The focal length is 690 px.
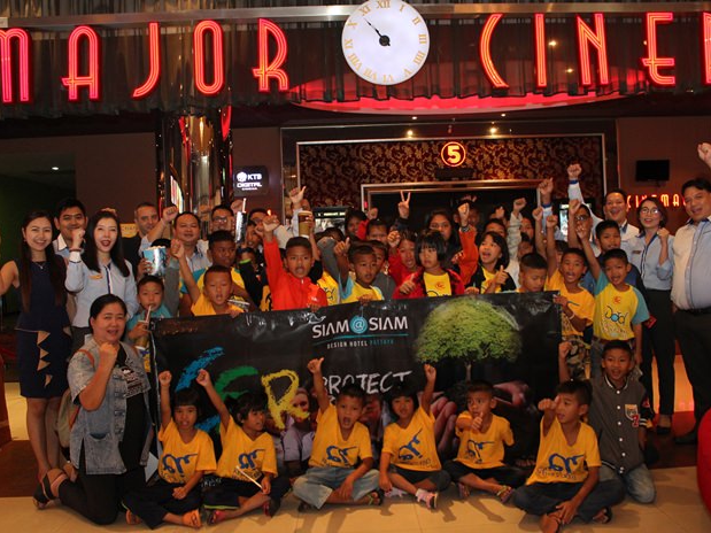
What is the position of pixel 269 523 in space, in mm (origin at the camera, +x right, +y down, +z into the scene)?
(-445, 1325, 3564)

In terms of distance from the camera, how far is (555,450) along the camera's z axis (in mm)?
3566

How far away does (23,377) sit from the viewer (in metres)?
4.14

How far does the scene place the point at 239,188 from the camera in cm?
1054

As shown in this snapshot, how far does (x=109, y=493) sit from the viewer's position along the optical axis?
12.1ft

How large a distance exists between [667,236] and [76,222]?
3944 mm

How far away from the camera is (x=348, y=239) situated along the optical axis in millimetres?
5031

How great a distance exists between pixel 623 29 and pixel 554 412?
447 centimetres

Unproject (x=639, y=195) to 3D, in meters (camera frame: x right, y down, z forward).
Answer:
(4.50, -1.12, 10.93)

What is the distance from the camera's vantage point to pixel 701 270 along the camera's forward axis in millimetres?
4335

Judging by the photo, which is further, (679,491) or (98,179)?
(98,179)

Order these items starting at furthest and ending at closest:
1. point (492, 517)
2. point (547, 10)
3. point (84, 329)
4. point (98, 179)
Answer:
point (98, 179)
point (547, 10)
point (84, 329)
point (492, 517)

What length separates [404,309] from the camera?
13.4 ft

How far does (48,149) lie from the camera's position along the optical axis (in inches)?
438

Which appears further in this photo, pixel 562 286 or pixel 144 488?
pixel 562 286

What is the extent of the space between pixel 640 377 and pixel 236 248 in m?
2.89

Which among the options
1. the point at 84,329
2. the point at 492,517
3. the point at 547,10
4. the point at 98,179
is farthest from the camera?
the point at 98,179

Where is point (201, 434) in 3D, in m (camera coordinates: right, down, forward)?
(-0.84, 0.92, 3.79)

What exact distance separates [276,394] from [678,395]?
3652 mm

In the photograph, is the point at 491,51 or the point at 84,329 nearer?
the point at 84,329

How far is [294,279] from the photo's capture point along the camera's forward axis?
433 cm

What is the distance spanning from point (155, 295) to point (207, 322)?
0.44m

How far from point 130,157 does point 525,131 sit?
20.5 ft
